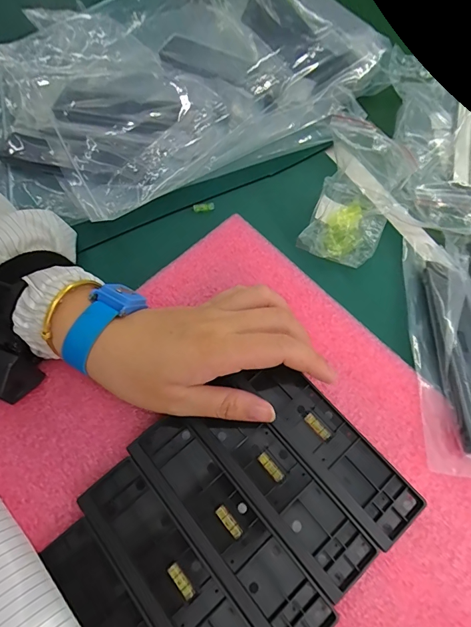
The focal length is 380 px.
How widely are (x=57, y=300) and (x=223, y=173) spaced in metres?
0.216

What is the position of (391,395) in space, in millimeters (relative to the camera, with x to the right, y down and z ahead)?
(116, 60, 281)

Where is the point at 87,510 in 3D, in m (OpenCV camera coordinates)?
(-0.096, 0.128, 0.247)

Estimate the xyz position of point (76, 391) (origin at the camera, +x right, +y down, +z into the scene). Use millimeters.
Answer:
(-118, 58, 284)

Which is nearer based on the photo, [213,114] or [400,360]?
[400,360]

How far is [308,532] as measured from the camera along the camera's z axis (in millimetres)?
245

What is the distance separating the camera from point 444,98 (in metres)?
0.418

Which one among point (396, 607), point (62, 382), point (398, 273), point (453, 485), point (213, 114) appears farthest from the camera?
point (213, 114)

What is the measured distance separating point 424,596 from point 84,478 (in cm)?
22.9

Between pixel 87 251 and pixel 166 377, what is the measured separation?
0.190m

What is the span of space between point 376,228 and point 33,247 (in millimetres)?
285

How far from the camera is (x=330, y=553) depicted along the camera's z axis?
9.41 inches

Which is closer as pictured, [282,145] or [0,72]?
[282,145]

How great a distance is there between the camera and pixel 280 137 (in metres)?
0.392

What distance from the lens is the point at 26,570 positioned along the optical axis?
203mm

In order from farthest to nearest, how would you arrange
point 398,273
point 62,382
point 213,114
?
point 213,114 > point 398,273 > point 62,382

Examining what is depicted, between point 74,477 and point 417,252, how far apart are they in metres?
0.334

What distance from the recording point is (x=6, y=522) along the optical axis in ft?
0.697

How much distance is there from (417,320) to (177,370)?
204 millimetres

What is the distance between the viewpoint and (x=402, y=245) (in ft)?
1.142

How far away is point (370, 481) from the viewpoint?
0.255 m

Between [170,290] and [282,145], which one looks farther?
[282,145]

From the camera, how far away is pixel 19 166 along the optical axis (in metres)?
0.407
